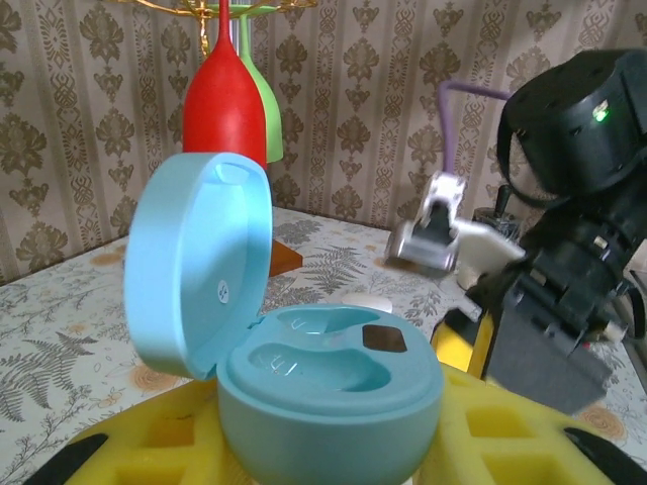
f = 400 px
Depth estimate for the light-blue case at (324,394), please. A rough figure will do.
around 5 cm
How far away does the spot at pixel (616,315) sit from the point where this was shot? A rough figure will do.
around 20 cm
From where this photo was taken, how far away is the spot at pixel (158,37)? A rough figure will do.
around 63 cm
